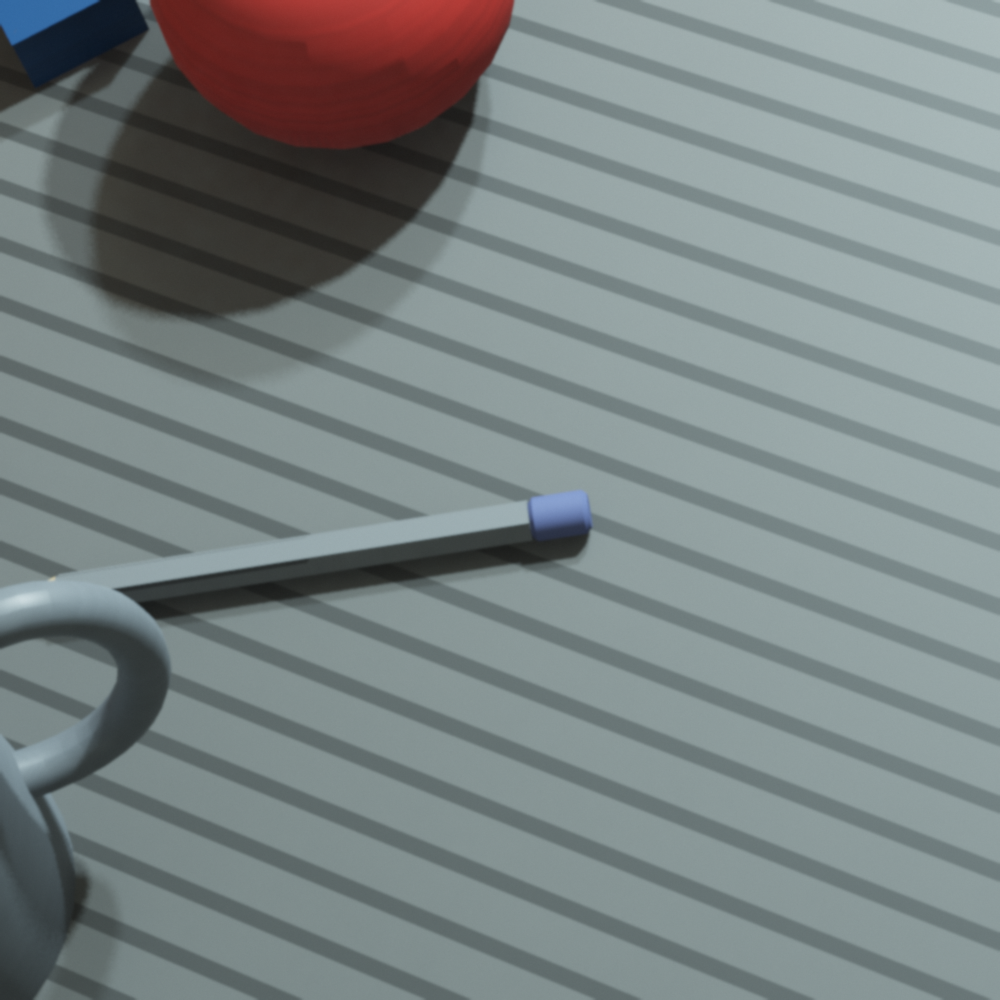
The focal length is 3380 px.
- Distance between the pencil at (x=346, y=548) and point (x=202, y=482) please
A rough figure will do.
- About 4 cm
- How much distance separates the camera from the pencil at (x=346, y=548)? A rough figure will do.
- About 67 cm
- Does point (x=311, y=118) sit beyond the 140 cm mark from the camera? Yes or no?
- No
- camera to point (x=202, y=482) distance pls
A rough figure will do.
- About 69 cm
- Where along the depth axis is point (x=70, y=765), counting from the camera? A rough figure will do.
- About 64 cm
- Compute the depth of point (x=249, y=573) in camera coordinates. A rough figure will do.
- About 67 cm
